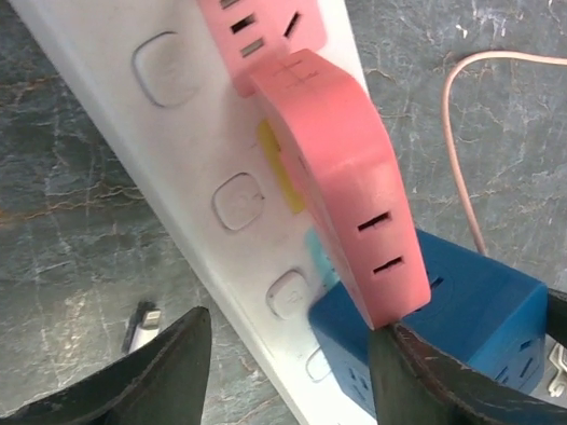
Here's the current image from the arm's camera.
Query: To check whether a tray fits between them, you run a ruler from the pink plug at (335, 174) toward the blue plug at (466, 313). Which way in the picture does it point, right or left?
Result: right
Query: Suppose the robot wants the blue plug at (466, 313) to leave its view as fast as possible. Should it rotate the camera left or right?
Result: left
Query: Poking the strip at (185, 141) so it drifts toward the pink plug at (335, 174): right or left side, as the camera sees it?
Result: left
